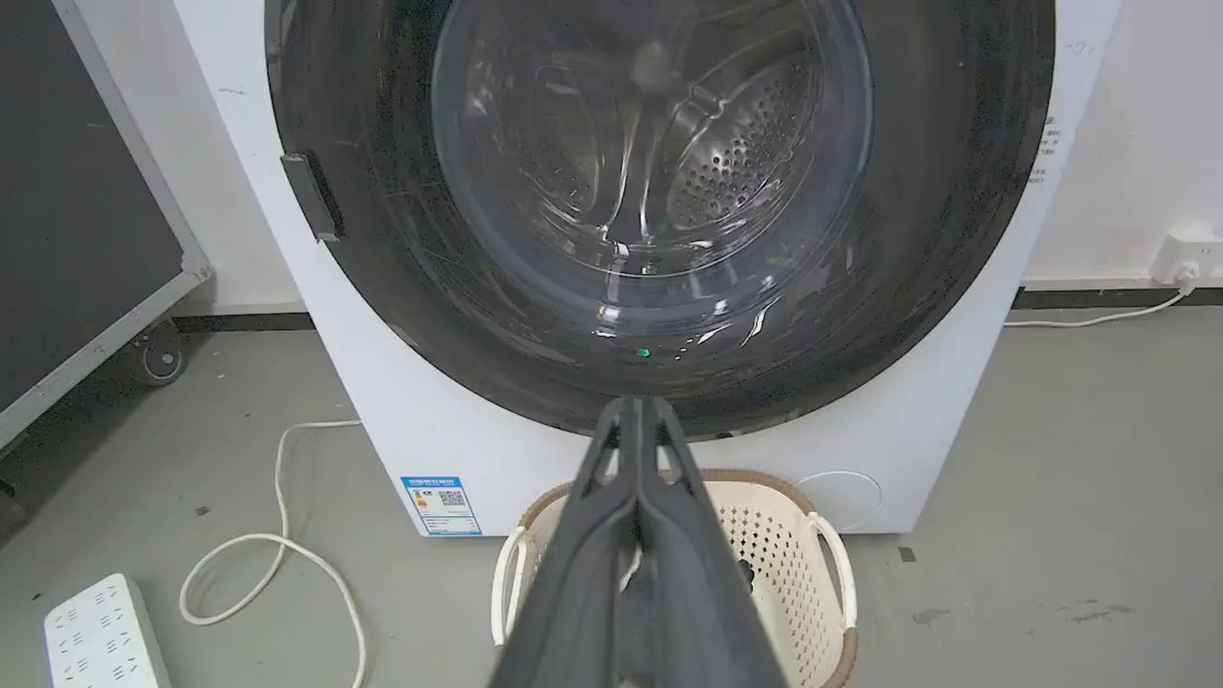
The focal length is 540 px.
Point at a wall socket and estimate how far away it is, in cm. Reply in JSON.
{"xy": [1192, 246], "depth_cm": 91.2}
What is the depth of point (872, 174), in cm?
35.8
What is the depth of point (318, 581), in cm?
66.1
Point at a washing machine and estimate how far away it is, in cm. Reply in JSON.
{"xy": [688, 201], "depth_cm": 43.7}
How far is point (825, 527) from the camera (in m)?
0.491
